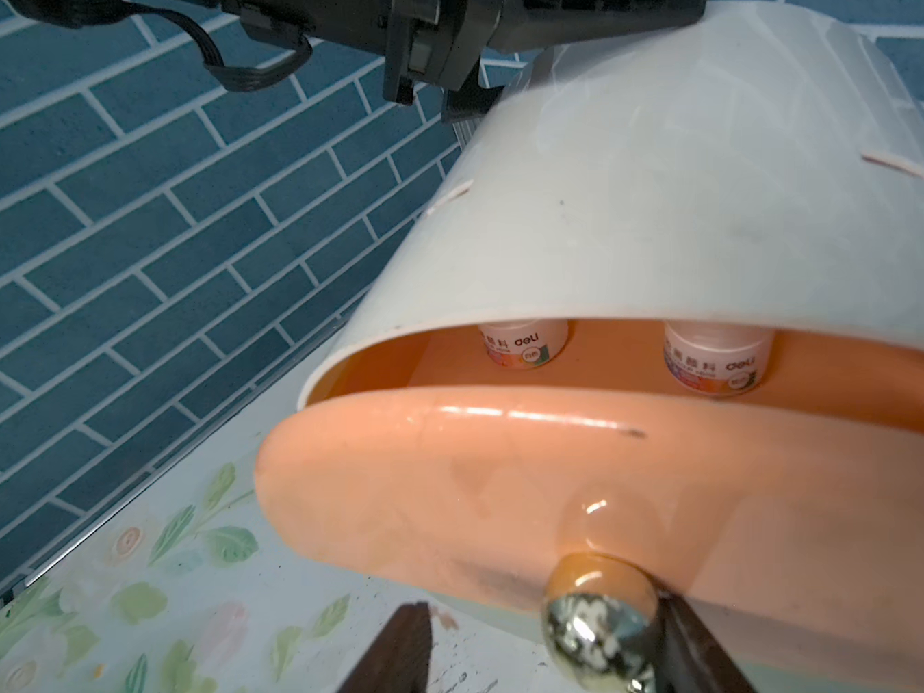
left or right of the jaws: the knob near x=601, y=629 right
